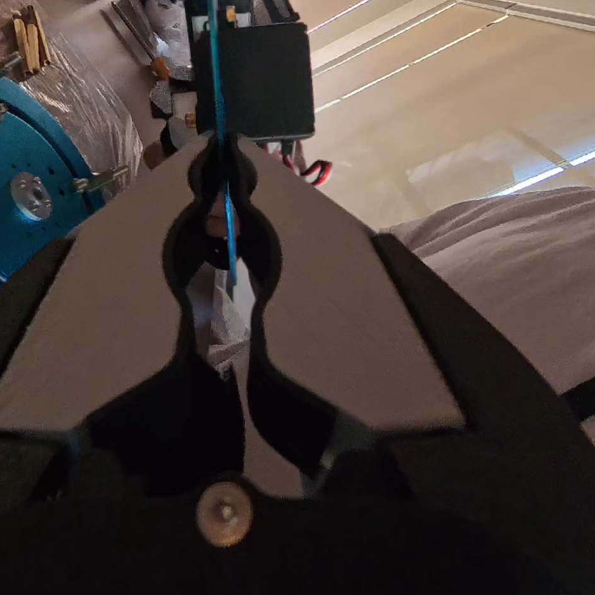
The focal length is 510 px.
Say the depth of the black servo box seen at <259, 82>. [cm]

About 16.5 cm

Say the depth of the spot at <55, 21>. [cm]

About 30.9 cm

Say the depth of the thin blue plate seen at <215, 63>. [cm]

About 13.7 cm

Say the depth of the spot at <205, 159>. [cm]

About 11.2 cm

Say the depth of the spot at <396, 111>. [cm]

About 381.2 cm

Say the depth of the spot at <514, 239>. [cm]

About 39.2 cm

